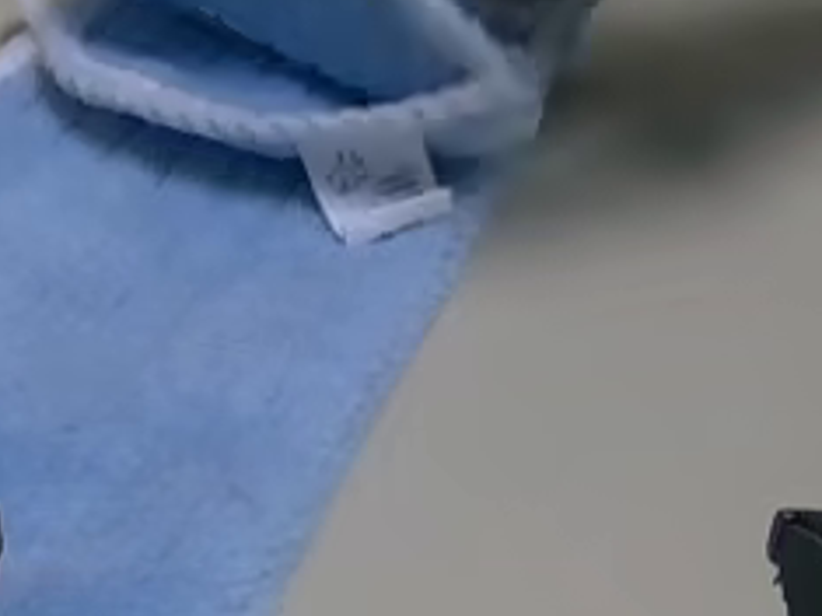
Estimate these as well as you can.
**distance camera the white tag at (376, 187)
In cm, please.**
The camera is 27.1 cm from the white tag at (376, 187).

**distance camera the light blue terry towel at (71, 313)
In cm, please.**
The camera is 24.2 cm from the light blue terry towel at (71, 313).

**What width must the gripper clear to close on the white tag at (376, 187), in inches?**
It measures about 0.9 in.

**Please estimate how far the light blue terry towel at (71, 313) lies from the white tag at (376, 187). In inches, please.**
Approximately 2.7 in.

